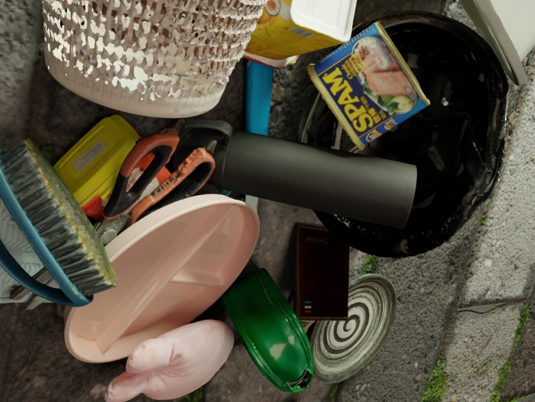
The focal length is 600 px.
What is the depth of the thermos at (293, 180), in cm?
61.4
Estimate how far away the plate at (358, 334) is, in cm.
89.2
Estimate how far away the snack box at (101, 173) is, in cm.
57.9
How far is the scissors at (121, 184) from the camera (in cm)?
53.9
